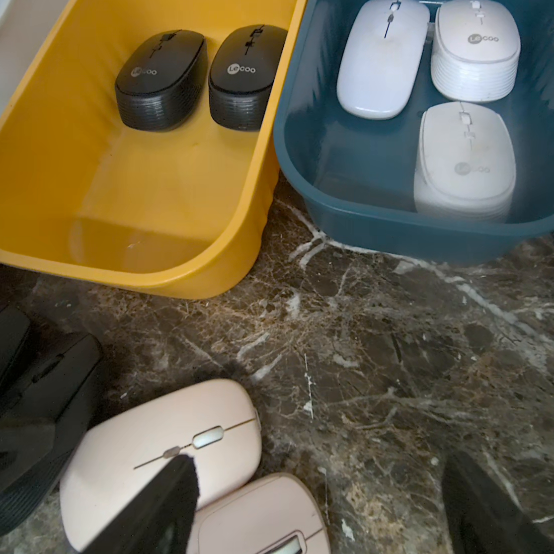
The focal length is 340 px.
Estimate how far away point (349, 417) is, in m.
0.19
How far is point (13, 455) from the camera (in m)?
0.15
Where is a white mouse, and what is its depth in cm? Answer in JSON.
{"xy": [387, 35], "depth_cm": 24.8}
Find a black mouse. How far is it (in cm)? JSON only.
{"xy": [249, 52], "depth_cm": 24.7}
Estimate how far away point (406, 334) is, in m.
0.21
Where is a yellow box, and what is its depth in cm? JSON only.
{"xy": [98, 201], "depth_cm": 25.3}
